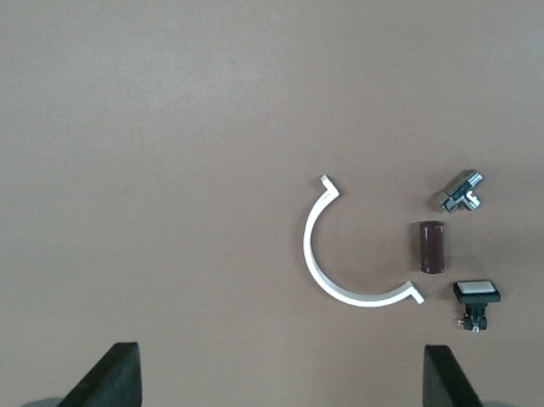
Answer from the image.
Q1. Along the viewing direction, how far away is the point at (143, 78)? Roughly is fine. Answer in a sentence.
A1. The camera sees the point at (143, 78) at a depth of 605 millimetres.

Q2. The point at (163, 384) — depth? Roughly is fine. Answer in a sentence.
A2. From where the picture was taken, the point at (163, 384) is about 678 millimetres away.

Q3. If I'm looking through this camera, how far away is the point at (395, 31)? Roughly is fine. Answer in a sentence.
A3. The range from the camera to the point at (395, 31) is 559 millimetres.

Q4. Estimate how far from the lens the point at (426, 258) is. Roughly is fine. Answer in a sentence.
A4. Measured from the camera, the point at (426, 258) is 579 millimetres away.

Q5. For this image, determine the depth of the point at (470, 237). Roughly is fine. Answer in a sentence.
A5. The distance from the camera to the point at (470, 237) comes out to 592 millimetres.

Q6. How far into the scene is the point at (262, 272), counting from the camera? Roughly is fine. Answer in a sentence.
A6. The distance from the camera to the point at (262, 272) is 632 millimetres.

